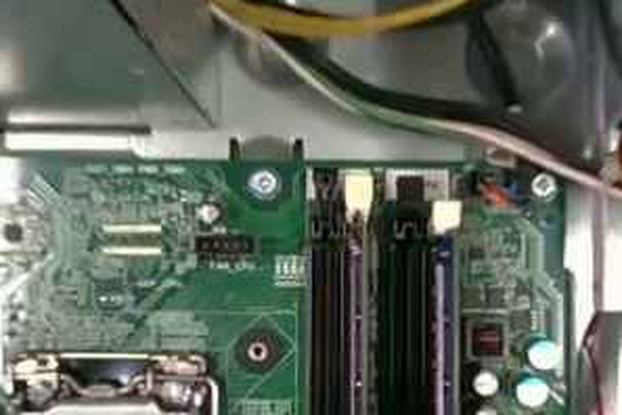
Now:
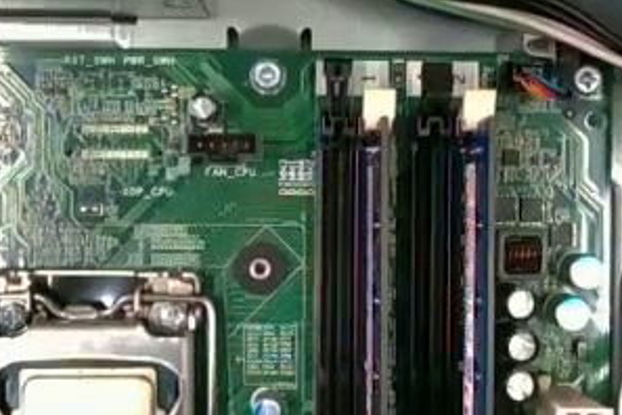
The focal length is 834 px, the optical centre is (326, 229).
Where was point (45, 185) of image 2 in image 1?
[70, 277]
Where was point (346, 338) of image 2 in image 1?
[333, 413]
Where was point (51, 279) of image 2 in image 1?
[75, 361]
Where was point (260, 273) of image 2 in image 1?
[258, 355]
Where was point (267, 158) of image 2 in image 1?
[263, 254]
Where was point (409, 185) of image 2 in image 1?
[388, 278]
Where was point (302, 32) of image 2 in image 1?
[295, 142]
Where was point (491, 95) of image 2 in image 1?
[456, 205]
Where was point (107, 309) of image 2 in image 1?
[124, 387]
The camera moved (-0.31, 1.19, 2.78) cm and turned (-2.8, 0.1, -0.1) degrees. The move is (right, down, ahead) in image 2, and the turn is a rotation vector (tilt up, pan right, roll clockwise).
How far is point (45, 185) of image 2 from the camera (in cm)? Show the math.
Match in image 1: (70, 277)
Lens distortion: small
Corrected for the turn = (70, 277) rotated by (2.8, -0.1, 0.1) degrees = (69, 236)
Parallax in y = 236 - 185 = 51 px
Pixels from centre = 236 - 229 = 7 px
Depth = (focal length * move down - pixels from centre * move ahead) / parallax = (834 * 1.19 - 7 * 2.78) / 51 = (992.46 - 19.46) / 51 = 973 / 51 = 19.1 cm
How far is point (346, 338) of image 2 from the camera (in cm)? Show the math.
Match in image 1: (333, 413)
Lens distortion: small
Corrected for the turn = (333, 413) rotated by (2.8, -0.1, 0.1) degrees = (331, 371)
Parallax in y = 371 - 338 = 33 px
Pixels from centre = 371 - 229 = 142 px
Depth = (focal length * move down - pixels from centre * move ahead) / parallax = (834 * 1.19 - 142 * 2.78) / 33 = (992.46 - 394.76) / 33 = 597.7 / 33 = 18.1 cm
